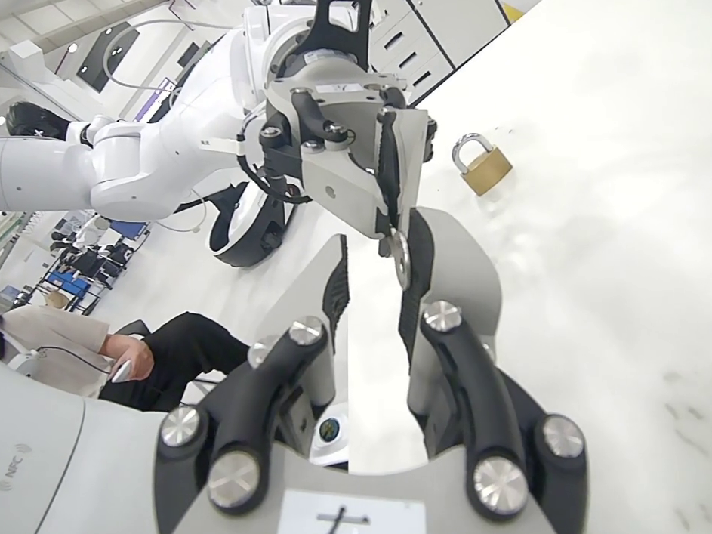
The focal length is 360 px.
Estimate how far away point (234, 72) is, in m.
0.297
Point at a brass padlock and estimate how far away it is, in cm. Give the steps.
Pixel: (490, 166)
Endpoints: (462, 175), (494, 146)
Size in the image = sqrt((494 - 462)^2 + (175 - 146)^2) = 43 px
Real size ≈ 4.0 cm
Depth = focal length * real size / size in the image = 360 * 4.0 / 43 = 33.5 cm
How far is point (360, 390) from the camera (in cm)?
32.8
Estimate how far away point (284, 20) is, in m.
0.270
